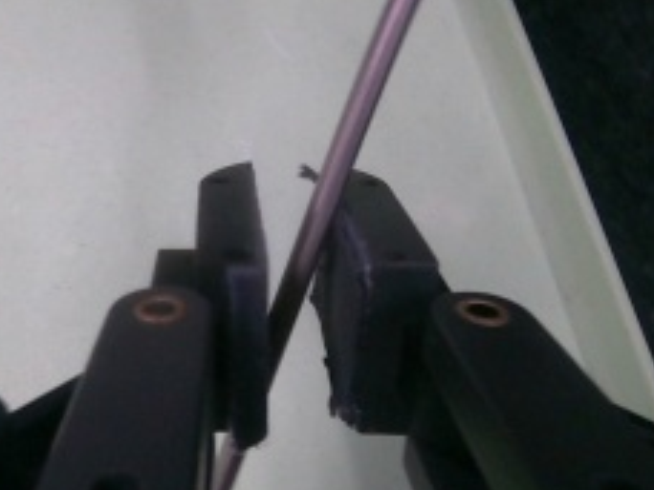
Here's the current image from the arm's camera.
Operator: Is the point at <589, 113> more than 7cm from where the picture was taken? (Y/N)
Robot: Y
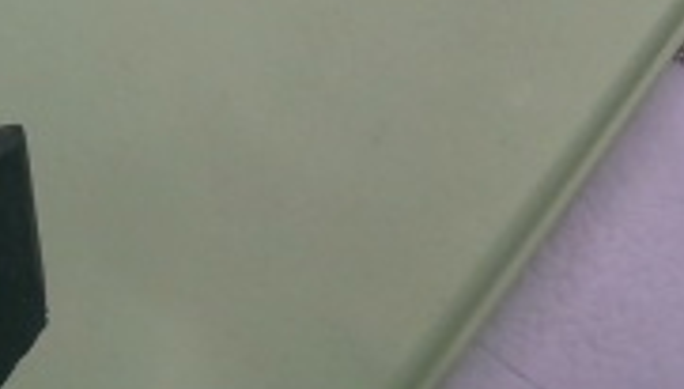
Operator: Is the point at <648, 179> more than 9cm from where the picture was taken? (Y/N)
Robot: Y
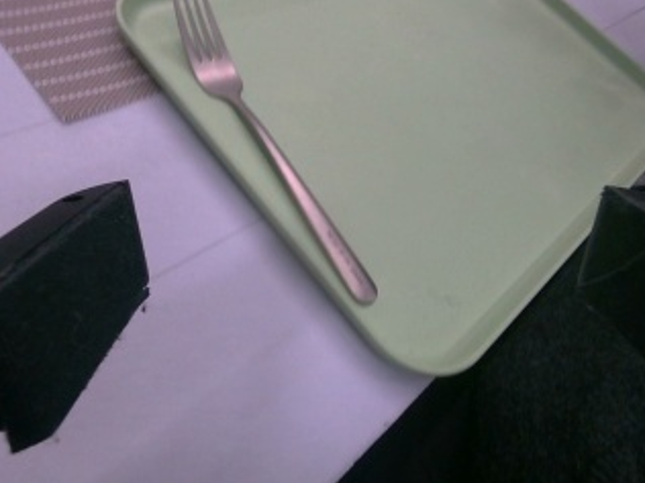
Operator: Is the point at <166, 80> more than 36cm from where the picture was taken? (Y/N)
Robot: N
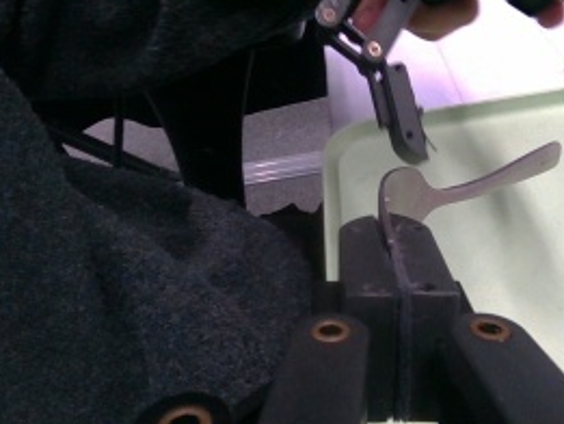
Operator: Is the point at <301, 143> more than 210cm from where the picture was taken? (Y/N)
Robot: N
